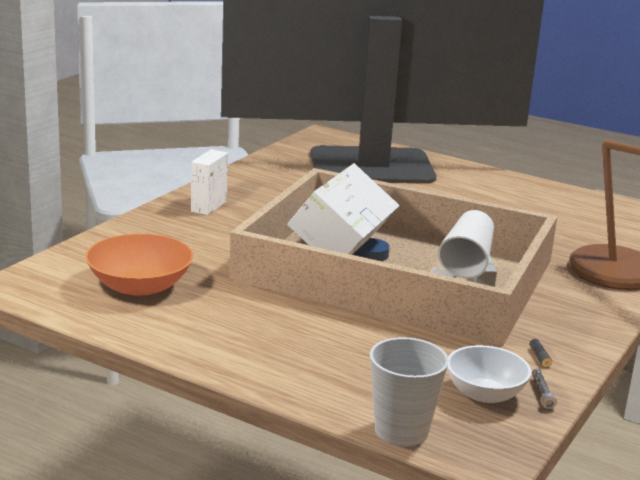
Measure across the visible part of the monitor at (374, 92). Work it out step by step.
True size ≈ 56.0 cm
Edge pixels: (221, 92), (531, 92)
Size in the image = 531 - 221 = 310 px
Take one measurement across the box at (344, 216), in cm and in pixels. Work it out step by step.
True size ≈ 10.0 cm
Edge pixels: (316, 190), (368, 238)
Size in the image = sqrt((368 - 316)^2 + (238 - 190)^2) = 71 px
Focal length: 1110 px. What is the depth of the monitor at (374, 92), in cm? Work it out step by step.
Depth = focal length * true size / size in the image = 1110 * 56.0 / 310 = 200.5 cm
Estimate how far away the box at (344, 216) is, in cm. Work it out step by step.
Depth = focal length * true size / size in the image = 1110 * 10.0 / 71 = 156.3 cm
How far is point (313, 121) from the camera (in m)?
4.744
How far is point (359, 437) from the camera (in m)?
1.240
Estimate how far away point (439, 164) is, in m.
2.085
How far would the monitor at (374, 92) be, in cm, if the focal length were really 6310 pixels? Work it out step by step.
Depth = focal length * true size / size in the image = 6310 * 56.0 / 310 = 1139.9 cm
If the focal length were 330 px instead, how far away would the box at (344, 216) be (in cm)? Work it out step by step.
Depth = focal length * true size / size in the image = 330 * 10.0 / 71 = 46.5 cm
